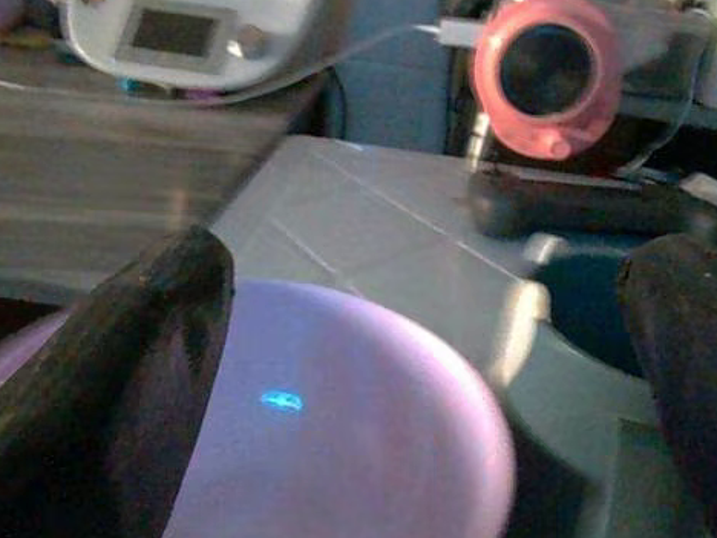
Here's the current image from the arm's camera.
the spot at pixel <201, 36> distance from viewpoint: 66 cm
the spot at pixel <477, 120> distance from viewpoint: 57 cm
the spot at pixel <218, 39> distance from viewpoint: 65 cm
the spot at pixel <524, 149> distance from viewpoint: 55 cm
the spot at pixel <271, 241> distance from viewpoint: 41 cm
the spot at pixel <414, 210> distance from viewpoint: 47 cm
